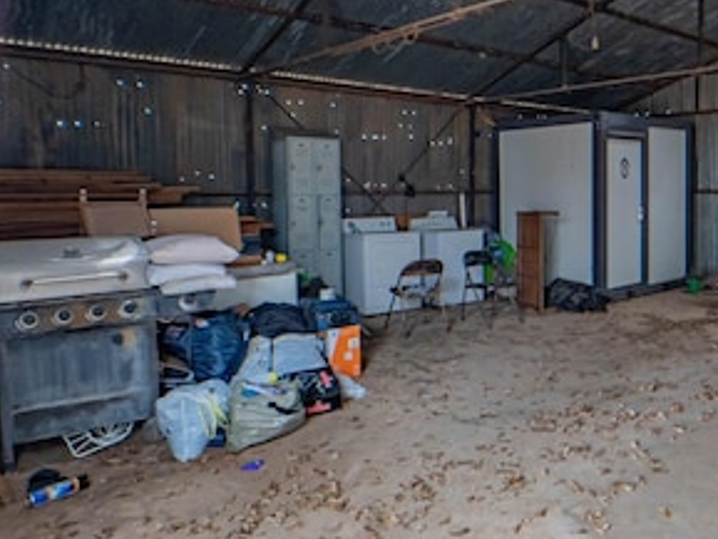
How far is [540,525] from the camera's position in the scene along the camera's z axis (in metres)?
3.31

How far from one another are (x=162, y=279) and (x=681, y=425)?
4.20m

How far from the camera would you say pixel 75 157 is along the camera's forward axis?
7.41m

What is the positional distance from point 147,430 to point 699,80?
31.5 ft

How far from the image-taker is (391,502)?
3.74m

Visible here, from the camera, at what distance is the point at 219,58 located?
775 cm

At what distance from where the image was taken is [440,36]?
25.5 feet

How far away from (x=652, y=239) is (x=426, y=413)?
5903 millimetres

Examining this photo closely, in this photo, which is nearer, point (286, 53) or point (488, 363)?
point (488, 363)

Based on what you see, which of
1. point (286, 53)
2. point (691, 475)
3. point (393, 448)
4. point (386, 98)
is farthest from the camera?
point (386, 98)

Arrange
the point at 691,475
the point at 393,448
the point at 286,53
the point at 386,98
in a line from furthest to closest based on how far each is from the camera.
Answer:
1. the point at 386,98
2. the point at 286,53
3. the point at 393,448
4. the point at 691,475

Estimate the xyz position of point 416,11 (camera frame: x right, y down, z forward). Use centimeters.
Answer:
(70, -298, 708)

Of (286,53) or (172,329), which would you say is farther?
(286,53)

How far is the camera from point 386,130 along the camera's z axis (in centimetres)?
939

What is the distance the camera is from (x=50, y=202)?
664 centimetres

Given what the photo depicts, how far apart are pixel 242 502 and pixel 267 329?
6.29 feet

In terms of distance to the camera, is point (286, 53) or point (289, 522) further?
point (286, 53)

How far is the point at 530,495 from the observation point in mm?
3620

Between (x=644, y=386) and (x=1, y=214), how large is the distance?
5.80 m

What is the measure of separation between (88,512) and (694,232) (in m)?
9.48

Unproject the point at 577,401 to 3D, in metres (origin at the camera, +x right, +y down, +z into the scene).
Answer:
(1.82, 1.08, 5.00)

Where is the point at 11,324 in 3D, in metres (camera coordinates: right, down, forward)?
(-2.06, 0.30, 4.68)

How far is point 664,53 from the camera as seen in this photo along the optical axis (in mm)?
9004
